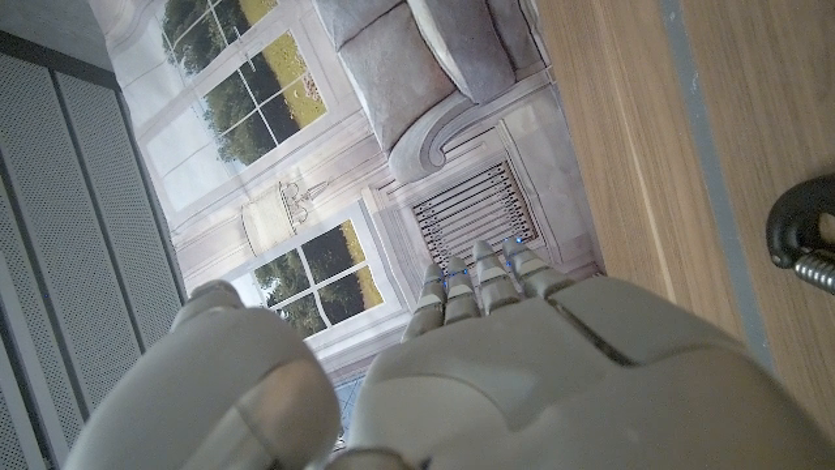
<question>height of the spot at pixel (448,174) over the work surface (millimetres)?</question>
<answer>208</answer>
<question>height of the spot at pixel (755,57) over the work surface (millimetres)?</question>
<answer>0</answer>
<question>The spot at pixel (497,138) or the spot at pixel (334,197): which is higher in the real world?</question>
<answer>spot at pixel (334,197)</answer>
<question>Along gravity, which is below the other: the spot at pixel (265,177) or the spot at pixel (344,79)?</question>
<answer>spot at pixel (344,79)</answer>
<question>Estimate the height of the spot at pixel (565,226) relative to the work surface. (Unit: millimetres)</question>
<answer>40</answer>
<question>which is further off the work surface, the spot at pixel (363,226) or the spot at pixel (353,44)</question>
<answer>spot at pixel (363,226)</answer>
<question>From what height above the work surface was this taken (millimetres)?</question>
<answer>176</answer>
